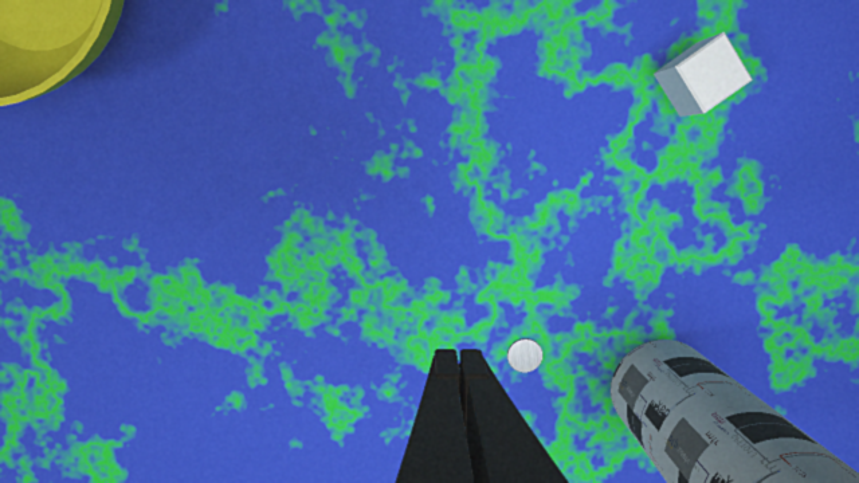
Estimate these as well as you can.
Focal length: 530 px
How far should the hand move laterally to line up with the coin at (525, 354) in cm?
right by 4.4 centimetres
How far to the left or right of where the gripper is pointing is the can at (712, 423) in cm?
right by 10.0 centimetres
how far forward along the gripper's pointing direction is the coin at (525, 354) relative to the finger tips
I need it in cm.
12.7 centimetres
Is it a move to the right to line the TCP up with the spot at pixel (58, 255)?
no
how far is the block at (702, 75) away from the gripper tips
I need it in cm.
18.1 centimetres
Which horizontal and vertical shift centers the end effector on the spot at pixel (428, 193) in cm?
left by 0.7 centimetres / up by 4.2 centimetres
